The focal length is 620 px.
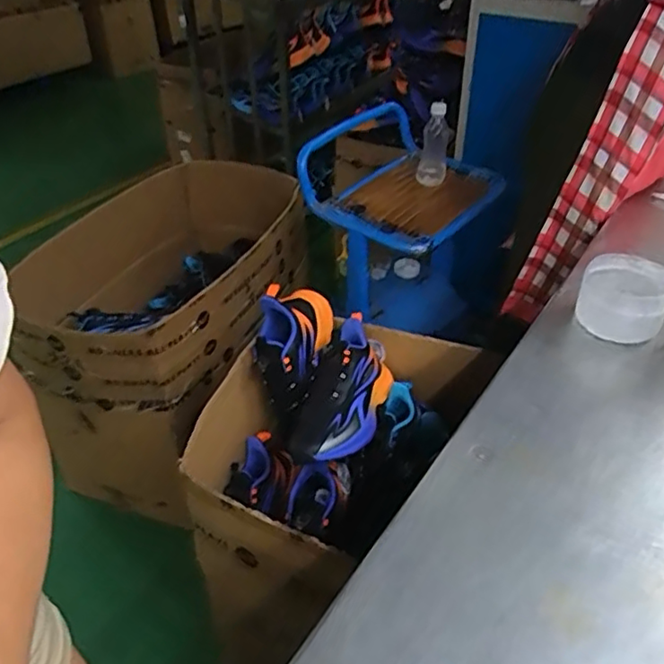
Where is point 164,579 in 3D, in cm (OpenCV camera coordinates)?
(-30.9, 45.7, 113.7)

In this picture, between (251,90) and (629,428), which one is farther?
(251,90)

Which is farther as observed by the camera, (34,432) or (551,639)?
(551,639)

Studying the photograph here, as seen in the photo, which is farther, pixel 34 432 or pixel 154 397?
pixel 154 397

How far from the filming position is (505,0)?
126.5 cm

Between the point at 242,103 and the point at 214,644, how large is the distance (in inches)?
58.48

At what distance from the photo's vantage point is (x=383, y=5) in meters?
2.261

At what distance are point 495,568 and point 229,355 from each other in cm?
83.5

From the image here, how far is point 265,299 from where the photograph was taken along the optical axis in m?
0.935

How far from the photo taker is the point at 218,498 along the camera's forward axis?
0.741 metres

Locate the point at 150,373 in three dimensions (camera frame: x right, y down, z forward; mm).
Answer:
(-313, 72, 1059)

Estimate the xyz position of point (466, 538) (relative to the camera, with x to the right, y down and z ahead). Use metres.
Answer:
(0.108, 0.167, 0.497)

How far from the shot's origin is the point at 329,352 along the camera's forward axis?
93.1 cm

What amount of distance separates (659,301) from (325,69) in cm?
167.7

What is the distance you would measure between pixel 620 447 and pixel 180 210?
1340 millimetres

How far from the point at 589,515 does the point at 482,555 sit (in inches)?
3.87

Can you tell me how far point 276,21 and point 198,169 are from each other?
0.484 m

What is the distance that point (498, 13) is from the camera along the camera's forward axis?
1318 mm

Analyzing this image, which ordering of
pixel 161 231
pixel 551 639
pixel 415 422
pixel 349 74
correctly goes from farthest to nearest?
pixel 349 74, pixel 161 231, pixel 415 422, pixel 551 639

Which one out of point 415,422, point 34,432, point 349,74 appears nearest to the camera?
point 34,432

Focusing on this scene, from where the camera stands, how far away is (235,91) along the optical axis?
1.894m

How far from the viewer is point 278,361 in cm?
93.7

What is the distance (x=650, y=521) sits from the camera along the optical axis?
49.5 cm
